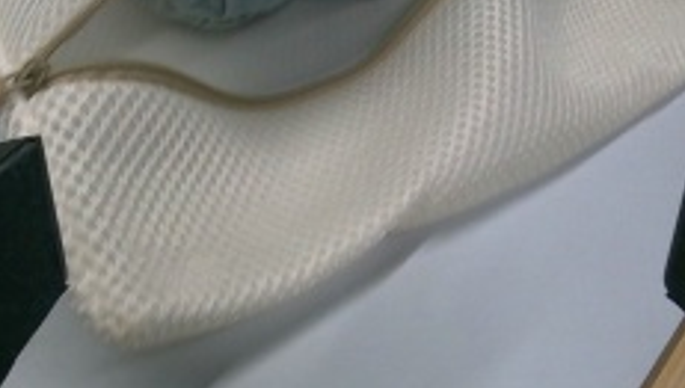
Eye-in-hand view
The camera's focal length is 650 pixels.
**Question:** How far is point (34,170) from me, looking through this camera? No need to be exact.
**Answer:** Approximately 9 centimeters

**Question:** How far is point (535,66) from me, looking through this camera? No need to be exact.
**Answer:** Approximately 21 centimeters

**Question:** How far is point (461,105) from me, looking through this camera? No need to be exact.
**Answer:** Approximately 20 centimeters

